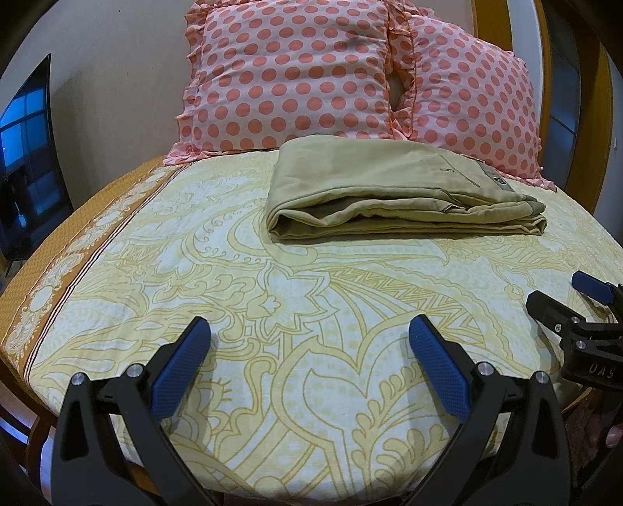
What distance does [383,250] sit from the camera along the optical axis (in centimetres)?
16.8

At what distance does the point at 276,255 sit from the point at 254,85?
0.39 meters

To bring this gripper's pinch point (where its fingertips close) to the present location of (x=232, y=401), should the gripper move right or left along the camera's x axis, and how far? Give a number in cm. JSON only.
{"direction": "left", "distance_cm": 3.4}

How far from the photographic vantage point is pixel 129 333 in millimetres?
104

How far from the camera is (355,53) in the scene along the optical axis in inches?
13.51

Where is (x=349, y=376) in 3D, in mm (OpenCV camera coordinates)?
(17, 55, 97)

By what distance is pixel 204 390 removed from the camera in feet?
0.29

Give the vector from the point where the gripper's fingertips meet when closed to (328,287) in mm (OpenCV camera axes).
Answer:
(11, -16, 9)

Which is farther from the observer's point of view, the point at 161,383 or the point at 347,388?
the point at 347,388

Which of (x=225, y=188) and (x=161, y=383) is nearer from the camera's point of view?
(x=161, y=383)

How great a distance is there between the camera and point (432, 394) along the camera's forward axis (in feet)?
0.28

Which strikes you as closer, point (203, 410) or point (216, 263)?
point (203, 410)

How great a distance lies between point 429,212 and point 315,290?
0.363 ft

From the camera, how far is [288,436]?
0.246 feet

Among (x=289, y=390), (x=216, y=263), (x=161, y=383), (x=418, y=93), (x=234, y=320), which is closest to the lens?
(x=161, y=383)

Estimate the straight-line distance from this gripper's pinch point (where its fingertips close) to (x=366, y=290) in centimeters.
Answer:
3.6

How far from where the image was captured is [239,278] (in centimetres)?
14.6

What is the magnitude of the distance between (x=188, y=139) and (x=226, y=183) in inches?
11.64

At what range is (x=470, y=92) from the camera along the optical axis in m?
0.33

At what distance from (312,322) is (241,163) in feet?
1.01

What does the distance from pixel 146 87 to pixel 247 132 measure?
39.9cm

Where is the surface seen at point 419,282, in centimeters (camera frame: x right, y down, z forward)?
(6.9, 1.8, 14.1)

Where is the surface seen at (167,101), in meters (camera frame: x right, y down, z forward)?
(-0.380, -0.407, 0.448)

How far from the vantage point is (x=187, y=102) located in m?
0.42

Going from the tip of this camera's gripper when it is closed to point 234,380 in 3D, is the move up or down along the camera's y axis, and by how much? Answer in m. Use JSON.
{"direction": "down", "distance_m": 0.022}

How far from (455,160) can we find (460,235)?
20.4 cm

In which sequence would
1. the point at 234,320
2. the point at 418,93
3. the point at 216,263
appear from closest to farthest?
the point at 234,320
the point at 216,263
the point at 418,93
